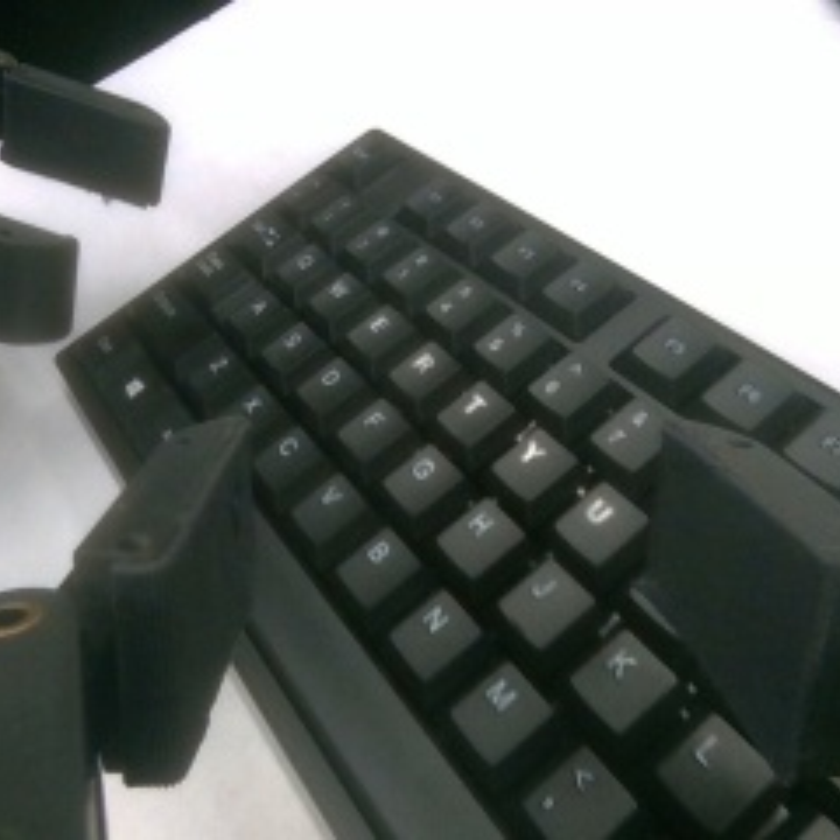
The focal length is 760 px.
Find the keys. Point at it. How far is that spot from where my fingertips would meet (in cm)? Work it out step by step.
Where the fingertips would meet: at (443, 464), depth: about 11.2 cm
Keys: at (484, 509), depth: about 15.5 cm
Forward = object depth - fingertip depth = 15.5 - 11.2 = 4.3 cm
Right of the fingertips: about 1.2 cm
Down from the fingertips: about 1.2 cm
Total distance = sqrt(forward^2 + right^2 + down^2) = sqrt(4.3^2 + 1.2^2 + 1.2^2) = 4.6 cm
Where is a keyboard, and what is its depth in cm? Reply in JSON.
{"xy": [302, 337], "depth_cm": 19.9}
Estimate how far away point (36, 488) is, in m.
0.221
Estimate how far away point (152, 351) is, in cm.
22.0
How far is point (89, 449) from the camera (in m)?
0.224
